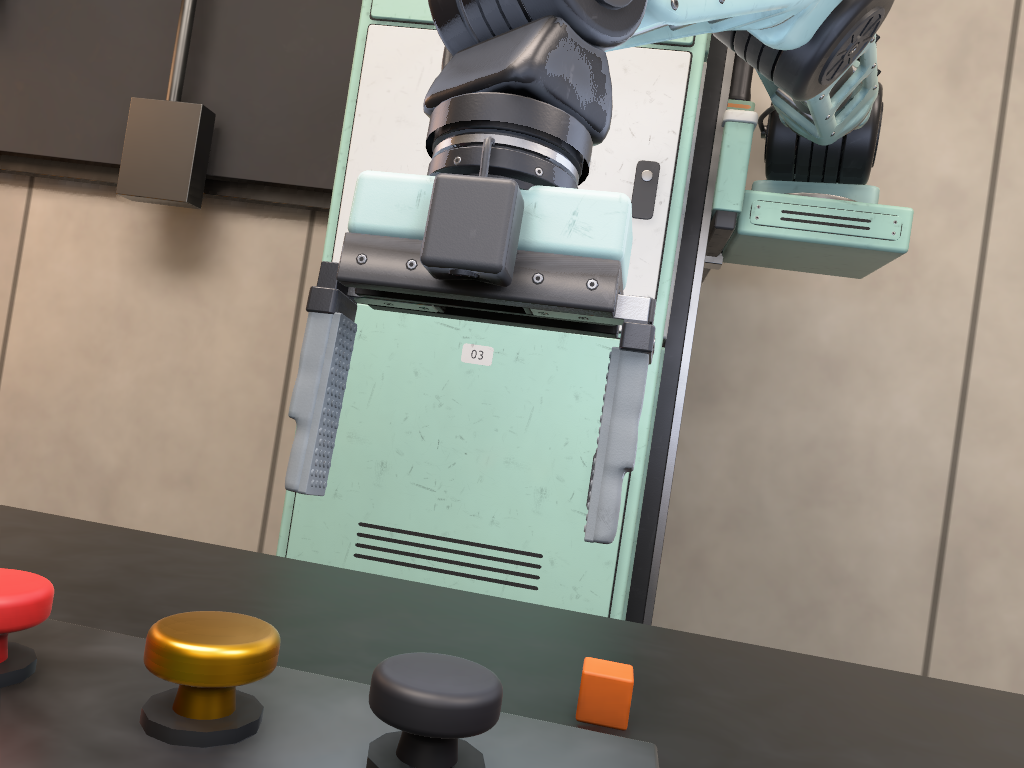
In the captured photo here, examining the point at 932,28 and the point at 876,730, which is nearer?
the point at 876,730

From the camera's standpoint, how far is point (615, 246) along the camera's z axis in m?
0.304

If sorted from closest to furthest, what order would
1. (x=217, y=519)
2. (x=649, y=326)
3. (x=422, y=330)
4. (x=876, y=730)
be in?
1. (x=649, y=326)
2. (x=876, y=730)
3. (x=422, y=330)
4. (x=217, y=519)

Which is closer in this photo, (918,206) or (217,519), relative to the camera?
(918,206)

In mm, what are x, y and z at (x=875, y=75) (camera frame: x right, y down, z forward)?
(340, -288, 757)

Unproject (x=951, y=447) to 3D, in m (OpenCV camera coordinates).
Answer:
(0.747, 0.108, 1.377)

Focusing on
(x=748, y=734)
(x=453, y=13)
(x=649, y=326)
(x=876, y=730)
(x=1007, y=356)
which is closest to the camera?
(x=649, y=326)

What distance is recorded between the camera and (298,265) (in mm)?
1549

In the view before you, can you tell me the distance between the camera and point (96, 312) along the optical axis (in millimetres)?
1602

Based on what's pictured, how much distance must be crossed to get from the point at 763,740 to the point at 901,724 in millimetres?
125

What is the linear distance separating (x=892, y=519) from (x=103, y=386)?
4.876 ft

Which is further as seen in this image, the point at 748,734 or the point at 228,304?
the point at 228,304

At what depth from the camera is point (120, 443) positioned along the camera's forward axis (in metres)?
1.583

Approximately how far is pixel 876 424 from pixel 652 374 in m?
0.756

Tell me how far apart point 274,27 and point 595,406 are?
1.108 meters

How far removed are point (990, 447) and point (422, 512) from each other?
1.044 metres

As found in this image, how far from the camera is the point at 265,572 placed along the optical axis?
0.652 metres

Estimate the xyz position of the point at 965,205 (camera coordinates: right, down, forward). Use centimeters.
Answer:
(77.8, -30.6, 139.0)

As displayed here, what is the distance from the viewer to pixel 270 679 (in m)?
0.328

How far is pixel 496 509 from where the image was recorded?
832mm

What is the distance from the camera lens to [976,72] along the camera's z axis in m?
1.397

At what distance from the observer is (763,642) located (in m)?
1.405

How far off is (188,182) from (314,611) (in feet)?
3.648
